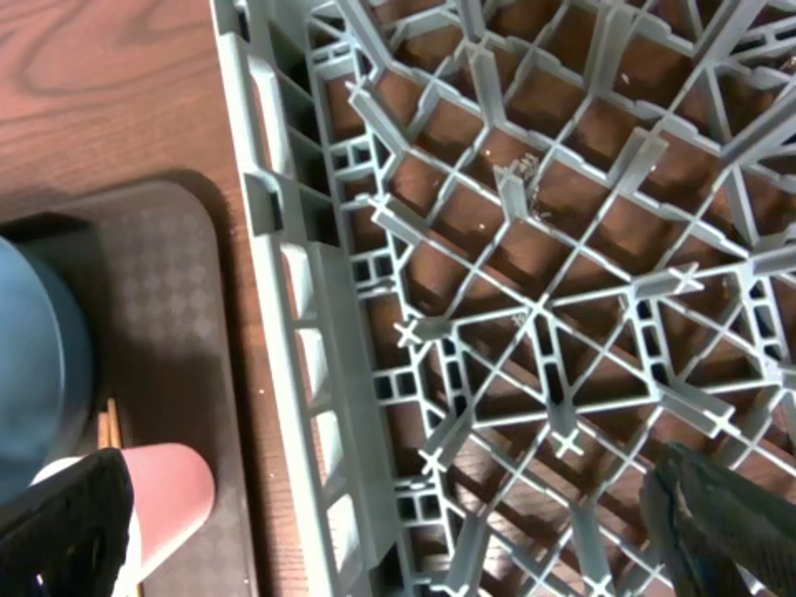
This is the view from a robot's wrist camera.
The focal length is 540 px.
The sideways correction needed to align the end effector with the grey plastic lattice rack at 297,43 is 0.05 metres to the left.
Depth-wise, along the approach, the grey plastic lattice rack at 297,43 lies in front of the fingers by 0.27 metres.
